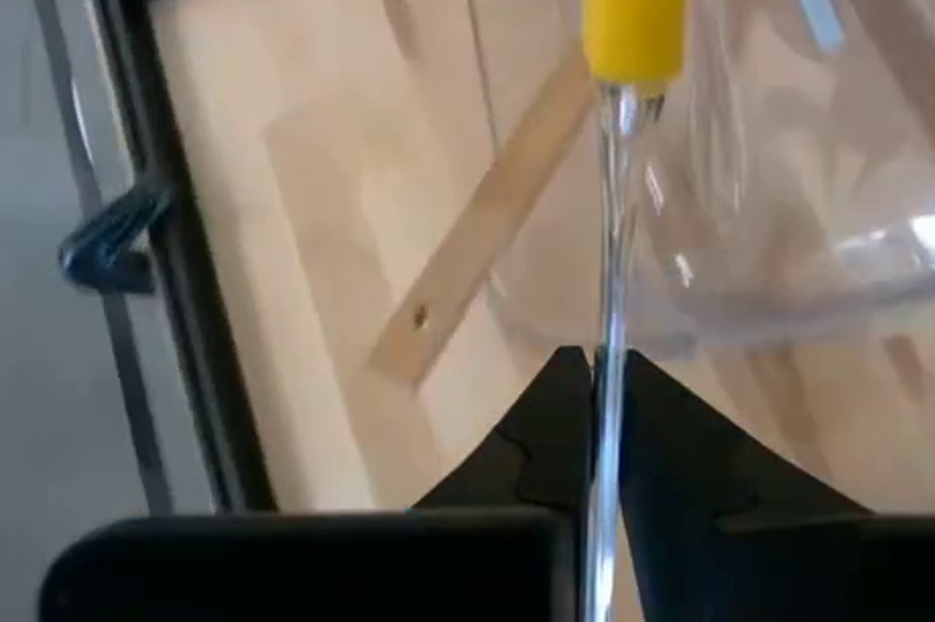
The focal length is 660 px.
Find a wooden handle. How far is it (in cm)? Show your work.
Pixel: (419, 328)
Edges: (466, 204), (514, 235)
Size in pixels = √((514 - 466)² + (235 - 204)²) = 57 px
Actual size ≈ 2.7 cm
Distance from the camera = focal length × actual size / size in pixels = 660 × 2.7 / 57 = 31.3 cm
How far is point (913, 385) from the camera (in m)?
0.225
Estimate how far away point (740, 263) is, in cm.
25.0
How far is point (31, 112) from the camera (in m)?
1.762
